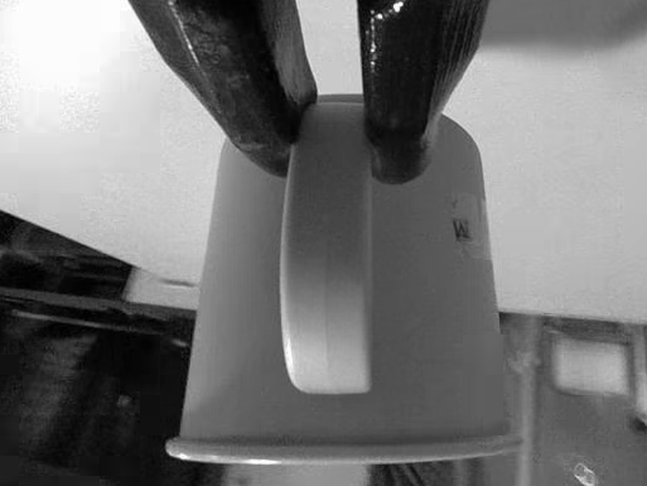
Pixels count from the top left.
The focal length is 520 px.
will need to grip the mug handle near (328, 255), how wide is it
1.4 cm
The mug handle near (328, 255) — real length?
4.9 cm
